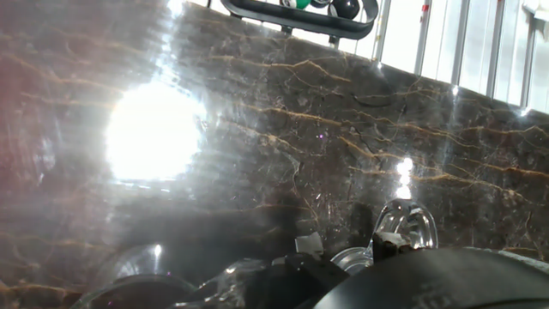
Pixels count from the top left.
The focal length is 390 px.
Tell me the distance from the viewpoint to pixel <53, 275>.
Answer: Close to 27 centimeters.
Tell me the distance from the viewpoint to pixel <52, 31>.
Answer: Close to 28 centimeters.
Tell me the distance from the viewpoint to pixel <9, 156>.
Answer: Close to 27 centimeters.
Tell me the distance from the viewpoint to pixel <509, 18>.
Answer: Close to 41 centimeters.
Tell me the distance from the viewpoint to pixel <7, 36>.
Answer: Close to 27 centimeters.
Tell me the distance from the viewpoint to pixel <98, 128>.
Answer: Close to 29 centimeters.
